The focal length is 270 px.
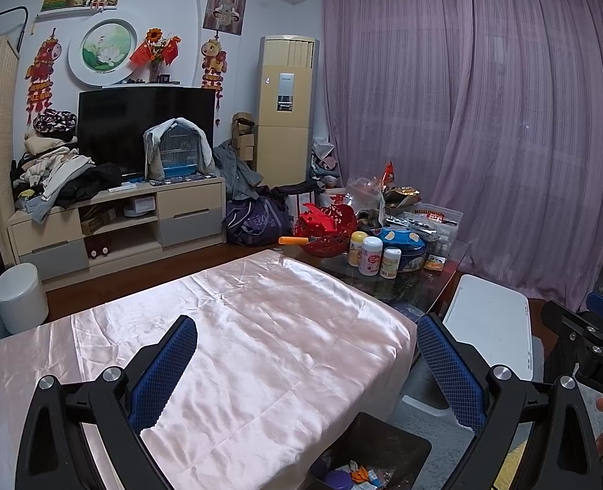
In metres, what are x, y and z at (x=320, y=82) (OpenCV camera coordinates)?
(0.167, -1.518, 2.210)

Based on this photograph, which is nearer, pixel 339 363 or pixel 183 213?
pixel 339 363

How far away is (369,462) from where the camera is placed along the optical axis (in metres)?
0.51

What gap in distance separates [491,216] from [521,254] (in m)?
0.34

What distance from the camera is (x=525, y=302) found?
833 millimetres

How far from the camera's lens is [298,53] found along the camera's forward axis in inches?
72.11

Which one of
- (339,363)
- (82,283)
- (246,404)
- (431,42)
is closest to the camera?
(246,404)

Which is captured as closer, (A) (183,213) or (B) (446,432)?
(B) (446,432)

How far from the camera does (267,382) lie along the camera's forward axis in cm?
40.6

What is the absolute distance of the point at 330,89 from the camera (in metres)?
2.16

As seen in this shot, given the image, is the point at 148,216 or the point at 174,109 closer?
the point at 148,216

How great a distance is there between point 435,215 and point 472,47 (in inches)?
55.59

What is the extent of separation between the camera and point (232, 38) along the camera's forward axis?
6.094ft

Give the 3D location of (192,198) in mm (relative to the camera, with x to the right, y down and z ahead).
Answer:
(-710, -297, 1641)

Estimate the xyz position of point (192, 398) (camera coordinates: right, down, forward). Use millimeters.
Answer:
(-172, 241, 351)

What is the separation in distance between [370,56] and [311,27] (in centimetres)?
83.9

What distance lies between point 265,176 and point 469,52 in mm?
1874

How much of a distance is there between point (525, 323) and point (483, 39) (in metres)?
1.81

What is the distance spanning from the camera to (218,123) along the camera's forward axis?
2.11 m

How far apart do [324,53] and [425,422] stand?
9.047ft

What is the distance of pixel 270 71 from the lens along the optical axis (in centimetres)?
187.8

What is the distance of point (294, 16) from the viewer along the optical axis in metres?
2.07

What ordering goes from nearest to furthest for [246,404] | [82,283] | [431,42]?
[246,404]
[82,283]
[431,42]
